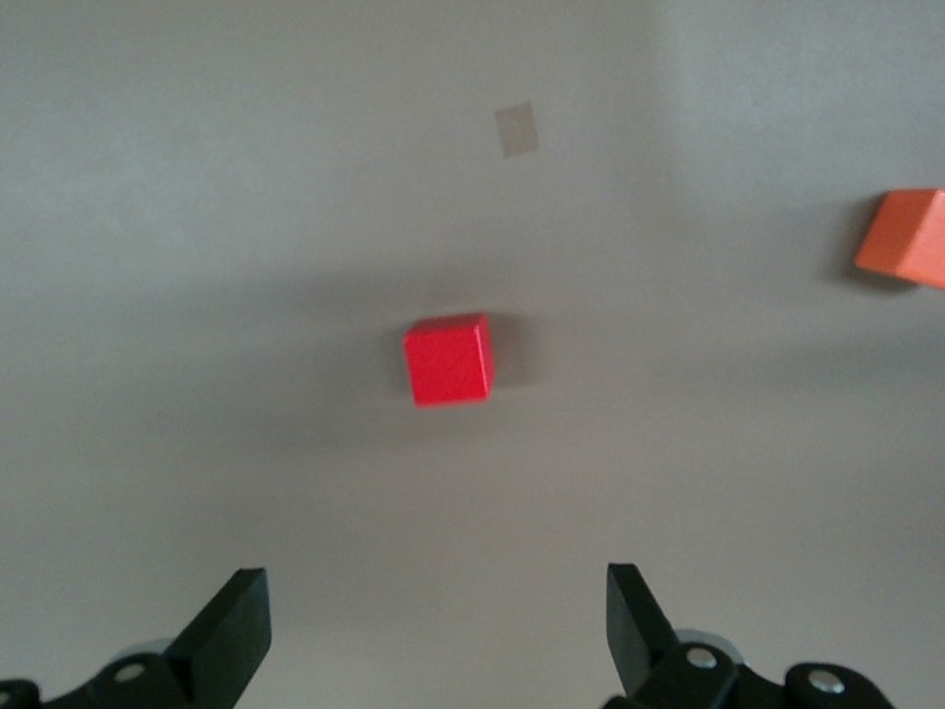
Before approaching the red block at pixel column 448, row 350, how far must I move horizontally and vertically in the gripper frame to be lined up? 0.8cm left and 5.1cm up.
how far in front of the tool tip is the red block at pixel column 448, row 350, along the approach 20.5cm.
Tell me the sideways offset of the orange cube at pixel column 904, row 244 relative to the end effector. 25.6cm right.
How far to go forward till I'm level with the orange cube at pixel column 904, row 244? 17.3cm.
